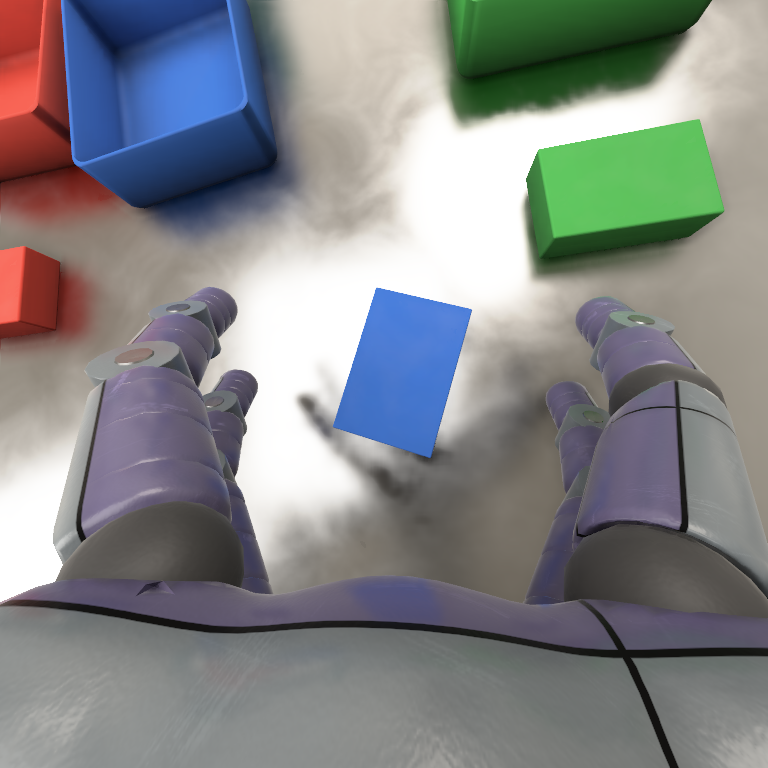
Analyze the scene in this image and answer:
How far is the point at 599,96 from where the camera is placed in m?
0.209

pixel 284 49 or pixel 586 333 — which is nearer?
pixel 586 333

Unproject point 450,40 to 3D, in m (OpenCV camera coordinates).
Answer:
(0.051, -0.262, 0.231)

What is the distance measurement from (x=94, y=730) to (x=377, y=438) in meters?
0.153

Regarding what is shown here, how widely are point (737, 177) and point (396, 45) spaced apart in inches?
10.07

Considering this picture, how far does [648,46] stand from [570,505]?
1.046 feet

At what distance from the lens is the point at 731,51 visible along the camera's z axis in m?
0.201

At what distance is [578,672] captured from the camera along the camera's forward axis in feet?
0.086

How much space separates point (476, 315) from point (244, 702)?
20.4 centimetres

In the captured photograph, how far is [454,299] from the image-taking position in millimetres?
204

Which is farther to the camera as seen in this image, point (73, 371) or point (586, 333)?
point (73, 371)

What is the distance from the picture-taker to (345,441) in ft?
0.662

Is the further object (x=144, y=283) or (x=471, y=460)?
(x=144, y=283)

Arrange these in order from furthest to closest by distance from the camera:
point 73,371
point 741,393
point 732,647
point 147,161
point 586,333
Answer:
point 73,371 > point 147,161 > point 741,393 > point 586,333 > point 732,647

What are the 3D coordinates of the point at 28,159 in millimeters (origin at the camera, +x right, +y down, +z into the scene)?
(-294, -186, 251)

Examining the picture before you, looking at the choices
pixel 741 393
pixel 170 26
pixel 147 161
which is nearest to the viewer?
pixel 741 393

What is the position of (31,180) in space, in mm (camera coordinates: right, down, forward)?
(-312, -180, 268)

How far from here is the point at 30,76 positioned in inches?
11.06

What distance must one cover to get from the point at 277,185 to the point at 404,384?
18.9 centimetres

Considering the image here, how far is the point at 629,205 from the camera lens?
0.569 ft

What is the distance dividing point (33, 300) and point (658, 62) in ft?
1.578

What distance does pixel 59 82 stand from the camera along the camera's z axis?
23.3 centimetres

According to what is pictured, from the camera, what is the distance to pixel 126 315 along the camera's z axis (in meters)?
0.237
